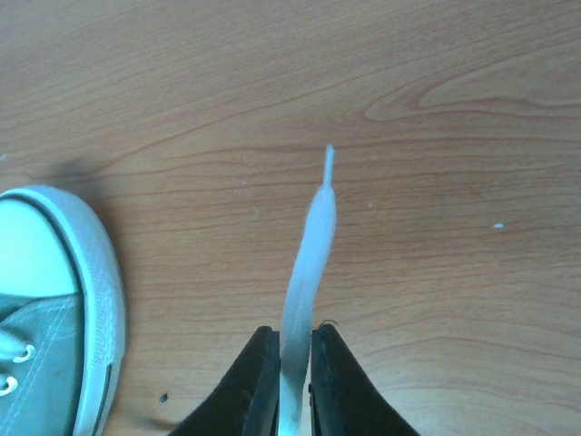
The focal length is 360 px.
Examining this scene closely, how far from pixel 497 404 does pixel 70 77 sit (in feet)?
0.986

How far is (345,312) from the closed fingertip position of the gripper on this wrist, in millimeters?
84

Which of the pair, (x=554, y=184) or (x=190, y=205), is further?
(x=190, y=205)

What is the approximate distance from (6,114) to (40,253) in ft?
0.424

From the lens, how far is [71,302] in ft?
0.584

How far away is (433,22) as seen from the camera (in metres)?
0.172

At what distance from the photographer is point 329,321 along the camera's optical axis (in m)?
0.176

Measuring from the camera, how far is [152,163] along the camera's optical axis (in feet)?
0.682

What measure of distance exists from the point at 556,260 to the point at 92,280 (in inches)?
8.68

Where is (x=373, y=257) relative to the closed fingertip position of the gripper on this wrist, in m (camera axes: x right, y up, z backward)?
(0.039, 0.014, -0.077)

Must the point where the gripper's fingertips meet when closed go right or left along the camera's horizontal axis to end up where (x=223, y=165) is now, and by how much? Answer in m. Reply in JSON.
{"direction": "left", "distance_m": 0.038}

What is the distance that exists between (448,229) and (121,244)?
180mm

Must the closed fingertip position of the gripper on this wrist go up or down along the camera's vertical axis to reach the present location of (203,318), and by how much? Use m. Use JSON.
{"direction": "down", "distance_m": 0.021}

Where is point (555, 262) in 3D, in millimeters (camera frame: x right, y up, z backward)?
(114, -19, -152)

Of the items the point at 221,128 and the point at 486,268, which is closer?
the point at 486,268

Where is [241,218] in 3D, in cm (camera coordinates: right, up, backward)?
(-2.6, -0.1, -19.1)

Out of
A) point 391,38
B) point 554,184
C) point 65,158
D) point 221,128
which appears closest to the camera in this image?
point 554,184

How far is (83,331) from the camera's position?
180 mm

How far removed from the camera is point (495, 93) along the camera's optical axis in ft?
0.535

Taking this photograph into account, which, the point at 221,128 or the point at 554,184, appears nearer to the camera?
the point at 554,184

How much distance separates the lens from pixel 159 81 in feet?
0.693

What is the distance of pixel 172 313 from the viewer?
19.8cm

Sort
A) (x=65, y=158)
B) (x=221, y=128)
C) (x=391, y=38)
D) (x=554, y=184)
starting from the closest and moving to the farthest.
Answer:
(x=554, y=184) → (x=391, y=38) → (x=221, y=128) → (x=65, y=158)

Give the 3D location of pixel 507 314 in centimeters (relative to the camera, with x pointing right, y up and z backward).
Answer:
(9.6, -4.3, -15.6)

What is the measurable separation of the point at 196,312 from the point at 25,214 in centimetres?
10.0

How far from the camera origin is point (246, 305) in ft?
0.615
